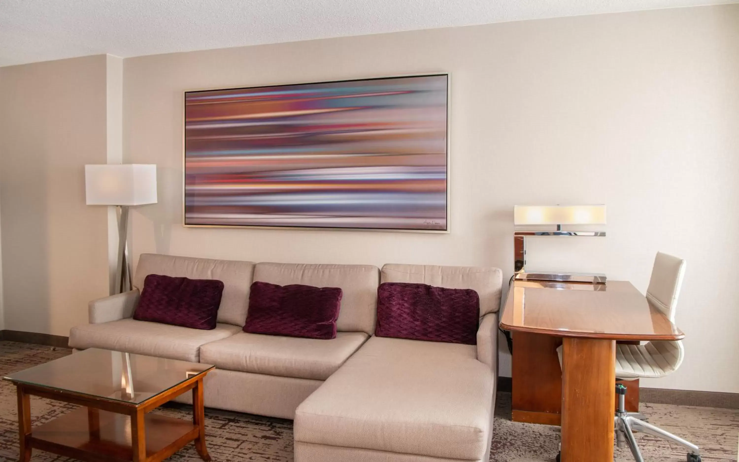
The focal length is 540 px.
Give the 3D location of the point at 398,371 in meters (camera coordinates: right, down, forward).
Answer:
(0.15, 0.72, 2.75)

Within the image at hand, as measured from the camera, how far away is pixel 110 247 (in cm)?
455

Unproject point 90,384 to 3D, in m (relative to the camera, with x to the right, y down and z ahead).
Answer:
(-1.37, 0.75, 2.63)

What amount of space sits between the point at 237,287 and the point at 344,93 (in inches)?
64.2

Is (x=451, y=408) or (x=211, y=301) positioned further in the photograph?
(x=211, y=301)

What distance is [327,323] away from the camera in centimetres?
343

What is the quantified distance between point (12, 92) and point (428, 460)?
4.86m

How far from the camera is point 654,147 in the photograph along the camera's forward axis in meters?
3.45

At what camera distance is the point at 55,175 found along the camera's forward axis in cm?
471

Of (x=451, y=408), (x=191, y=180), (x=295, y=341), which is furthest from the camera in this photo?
(x=191, y=180)

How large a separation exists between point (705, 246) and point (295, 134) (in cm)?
290

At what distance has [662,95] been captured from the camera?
342cm

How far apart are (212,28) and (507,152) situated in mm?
2256

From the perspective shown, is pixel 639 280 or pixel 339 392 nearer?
pixel 339 392

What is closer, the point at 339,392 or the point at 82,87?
the point at 339,392

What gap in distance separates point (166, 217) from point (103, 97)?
1127 mm

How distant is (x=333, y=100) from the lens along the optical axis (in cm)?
400

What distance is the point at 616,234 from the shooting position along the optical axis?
11.6 feet

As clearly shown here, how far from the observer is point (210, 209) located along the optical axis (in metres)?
4.38

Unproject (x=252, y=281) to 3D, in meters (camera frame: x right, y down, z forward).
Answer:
(-0.86, 0.37, 3.93)

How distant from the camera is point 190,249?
451 centimetres

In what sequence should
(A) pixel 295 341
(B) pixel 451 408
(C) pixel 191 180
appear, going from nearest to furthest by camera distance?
(B) pixel 451 408 < (A) pixel 295 341 < (C) pixel 191 180

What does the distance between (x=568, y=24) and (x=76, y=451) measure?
3.75m
